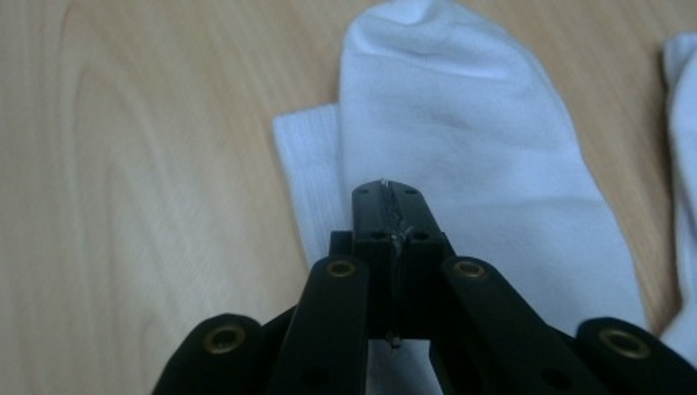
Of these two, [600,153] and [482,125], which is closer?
[482,125]

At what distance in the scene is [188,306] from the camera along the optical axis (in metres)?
0.107

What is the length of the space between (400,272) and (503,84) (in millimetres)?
72

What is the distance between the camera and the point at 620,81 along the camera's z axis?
0.138 m

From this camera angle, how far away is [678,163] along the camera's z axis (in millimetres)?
124

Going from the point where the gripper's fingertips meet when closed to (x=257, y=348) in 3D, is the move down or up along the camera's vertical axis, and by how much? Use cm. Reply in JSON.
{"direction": "down", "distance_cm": 1.7}

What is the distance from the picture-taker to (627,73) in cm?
13.9

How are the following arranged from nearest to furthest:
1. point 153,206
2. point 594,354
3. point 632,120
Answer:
point 594,354
point 153,206
point 632,120

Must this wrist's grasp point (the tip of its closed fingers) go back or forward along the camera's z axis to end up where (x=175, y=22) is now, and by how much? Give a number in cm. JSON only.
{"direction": "forward", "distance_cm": 1.9}

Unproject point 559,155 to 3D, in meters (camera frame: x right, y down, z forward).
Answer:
(0.063, -0.012, 0.106)

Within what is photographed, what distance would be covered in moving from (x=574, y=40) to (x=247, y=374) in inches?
6.47

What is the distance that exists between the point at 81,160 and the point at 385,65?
103 mm

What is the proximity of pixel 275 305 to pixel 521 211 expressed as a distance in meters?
0.077

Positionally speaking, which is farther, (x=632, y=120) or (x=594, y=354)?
(x=632, y=120)

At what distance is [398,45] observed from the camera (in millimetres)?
113

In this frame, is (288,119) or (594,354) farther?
(288,119)

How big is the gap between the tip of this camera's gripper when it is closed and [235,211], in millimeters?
45

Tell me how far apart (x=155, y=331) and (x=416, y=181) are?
0.088 metres

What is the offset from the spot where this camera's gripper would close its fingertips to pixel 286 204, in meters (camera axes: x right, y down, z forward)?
(-0.029, -0.004, 0.004)

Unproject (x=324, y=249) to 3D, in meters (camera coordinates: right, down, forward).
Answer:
(-0.007, 0.016, 0.112)

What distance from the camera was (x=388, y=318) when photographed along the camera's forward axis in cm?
8.0

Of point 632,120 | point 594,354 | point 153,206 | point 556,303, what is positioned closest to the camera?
point 594,354

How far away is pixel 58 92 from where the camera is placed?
0.398ft

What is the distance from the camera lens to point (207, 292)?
0.355 feet

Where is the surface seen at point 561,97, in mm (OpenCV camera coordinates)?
(78, -36, 129)

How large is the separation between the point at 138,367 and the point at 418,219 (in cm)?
9.0

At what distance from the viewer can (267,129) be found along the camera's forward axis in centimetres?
12.3
